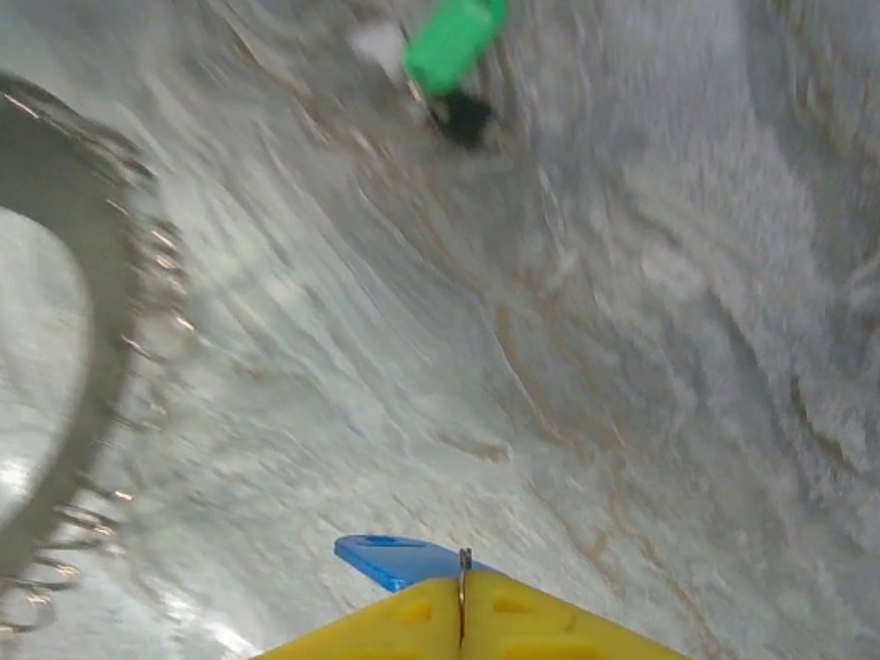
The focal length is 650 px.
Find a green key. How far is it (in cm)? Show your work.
Position in the image: (449, 44)
Edge pixels: (432, 16), (481, 54)
Apparent size = √((481 - 432)² + (54 - 16)²) = 62 px
True size ≈ 2.3 cm
Depth = focal length · true size / apparent size = 650 · 2.3 / 62 = 24.1 cm
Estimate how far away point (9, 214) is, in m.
0.227
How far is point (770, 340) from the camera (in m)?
0.226
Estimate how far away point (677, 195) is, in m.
0.232
